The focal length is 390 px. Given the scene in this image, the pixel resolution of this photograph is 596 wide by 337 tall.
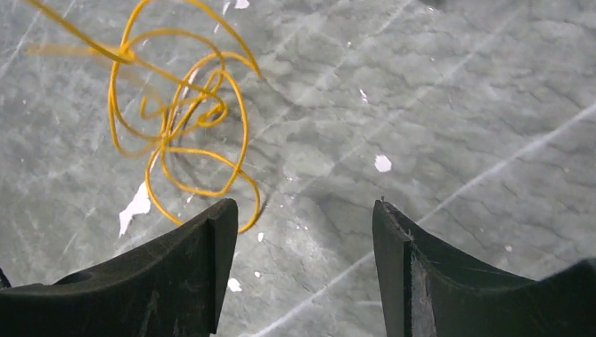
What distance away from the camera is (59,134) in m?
0.28

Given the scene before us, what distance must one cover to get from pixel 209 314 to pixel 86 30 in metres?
0.23

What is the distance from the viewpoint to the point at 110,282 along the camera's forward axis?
7.5cm

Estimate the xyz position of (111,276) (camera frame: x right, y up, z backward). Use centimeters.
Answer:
(-3.8, -2.2, -8.1)

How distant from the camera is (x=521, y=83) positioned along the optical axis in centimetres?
13.2

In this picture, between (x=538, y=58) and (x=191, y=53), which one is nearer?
(x=538, y=58)

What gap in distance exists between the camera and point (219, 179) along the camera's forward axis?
0.656 ft

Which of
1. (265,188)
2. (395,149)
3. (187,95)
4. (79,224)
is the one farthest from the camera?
(79,224)

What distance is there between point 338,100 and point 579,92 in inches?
3.49

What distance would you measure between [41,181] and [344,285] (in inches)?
9.41

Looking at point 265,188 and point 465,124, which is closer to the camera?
point 465,124

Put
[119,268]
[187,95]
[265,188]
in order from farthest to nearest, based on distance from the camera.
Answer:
[187,95], [265,188], [119,268]

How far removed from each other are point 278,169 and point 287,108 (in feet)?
0.10

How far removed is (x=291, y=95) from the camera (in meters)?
0.18

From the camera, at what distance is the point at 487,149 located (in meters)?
0.14

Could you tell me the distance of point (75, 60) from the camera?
271 mm

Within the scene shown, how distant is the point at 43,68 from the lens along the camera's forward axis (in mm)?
291

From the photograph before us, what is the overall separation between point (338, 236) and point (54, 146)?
0.733ft

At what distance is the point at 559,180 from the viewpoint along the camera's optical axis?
12.5 cm

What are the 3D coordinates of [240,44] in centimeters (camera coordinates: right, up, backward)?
(-2.9, 6.3, -19.8)

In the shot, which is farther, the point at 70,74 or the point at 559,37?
the point at 70,74

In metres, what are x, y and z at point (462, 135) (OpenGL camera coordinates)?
(0.062, 0.012, -0.141)

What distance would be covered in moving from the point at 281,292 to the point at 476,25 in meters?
0.14
